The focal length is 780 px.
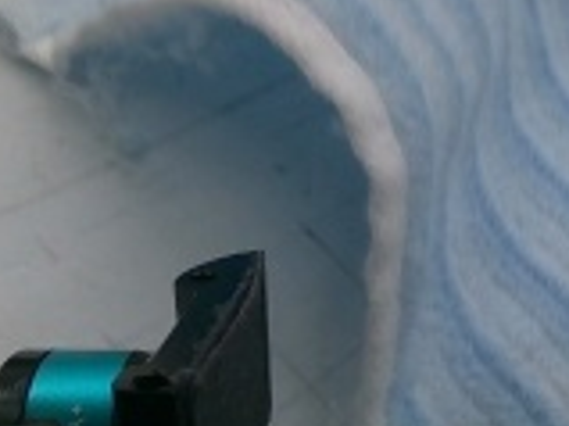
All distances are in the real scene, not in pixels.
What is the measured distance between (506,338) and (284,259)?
0.041m

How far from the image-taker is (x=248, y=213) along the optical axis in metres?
0.145

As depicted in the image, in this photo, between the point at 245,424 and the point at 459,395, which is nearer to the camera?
the point at 245,424

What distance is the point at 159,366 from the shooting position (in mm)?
75

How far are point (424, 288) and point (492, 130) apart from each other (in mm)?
42

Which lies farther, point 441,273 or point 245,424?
point 441,273

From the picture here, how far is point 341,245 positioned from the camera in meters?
0.142

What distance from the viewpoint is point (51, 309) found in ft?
0.424

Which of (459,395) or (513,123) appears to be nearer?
(459,395)

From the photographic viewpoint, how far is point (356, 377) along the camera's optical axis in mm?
125

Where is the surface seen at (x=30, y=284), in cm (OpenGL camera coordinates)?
(-4.1, -1.2, -13.2)

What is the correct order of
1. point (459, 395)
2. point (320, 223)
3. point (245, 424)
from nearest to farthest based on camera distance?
point (245, 424) < point (459, 395) < point (320, 223)

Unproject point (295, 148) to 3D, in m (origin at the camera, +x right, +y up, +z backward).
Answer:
(0.003, 0.013, -0.156)

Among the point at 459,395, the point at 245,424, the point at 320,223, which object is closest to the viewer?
the point at 245,424

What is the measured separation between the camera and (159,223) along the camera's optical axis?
5.59 inches

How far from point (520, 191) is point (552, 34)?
1.82 inches

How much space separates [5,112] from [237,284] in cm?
8.4

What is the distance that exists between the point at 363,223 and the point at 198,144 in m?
0.036

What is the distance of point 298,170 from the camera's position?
15.3 centimetres

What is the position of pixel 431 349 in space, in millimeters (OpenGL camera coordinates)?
(25, -23, -129)

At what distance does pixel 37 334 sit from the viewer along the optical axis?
0.126 m

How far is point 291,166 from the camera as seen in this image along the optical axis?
15.4 cm
